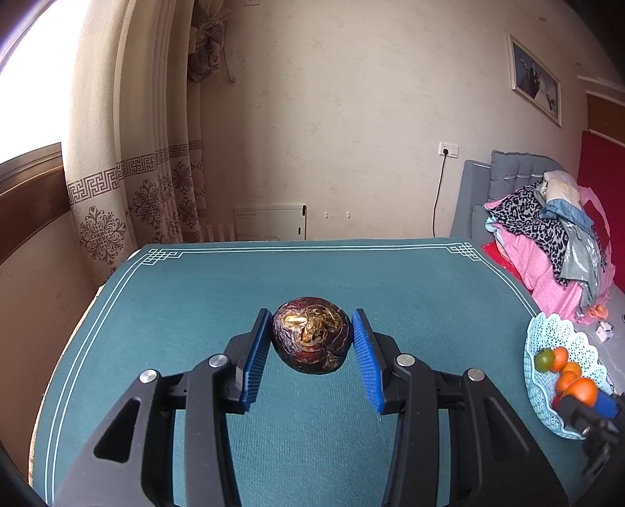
How much distance separates the camera from point (320, 213)? Report lengths in centimetres. Tell me briefly.
Answer:
From the viewpoint of this photo, point (320, 213) is 144.0 cm away.
Say the depth of point (290, 402). Report lengths in centimetres. Tell me briefly.
Answer:
From the lens, point (290, 402) is about 20.3 cm away.
What distance separates point (154, 169) from the camera? Report lengths in centimetres. Tell me briefly.
Answer:
In camera coordinates, point (154, 169) has a depth of 53.0 cm.
